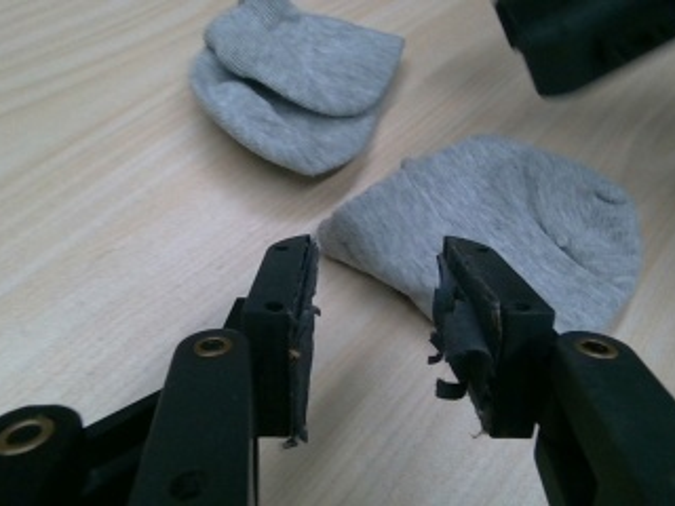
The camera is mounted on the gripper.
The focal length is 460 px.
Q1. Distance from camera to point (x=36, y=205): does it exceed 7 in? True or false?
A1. false

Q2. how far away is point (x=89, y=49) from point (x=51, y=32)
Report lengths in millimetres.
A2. 19 mm

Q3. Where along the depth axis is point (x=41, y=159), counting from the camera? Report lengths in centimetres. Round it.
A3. 15 cm

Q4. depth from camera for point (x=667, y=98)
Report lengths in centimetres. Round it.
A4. 23 cm

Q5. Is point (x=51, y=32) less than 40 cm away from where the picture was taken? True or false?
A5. true

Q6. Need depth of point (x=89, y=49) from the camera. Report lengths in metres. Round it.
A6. 0.18 m

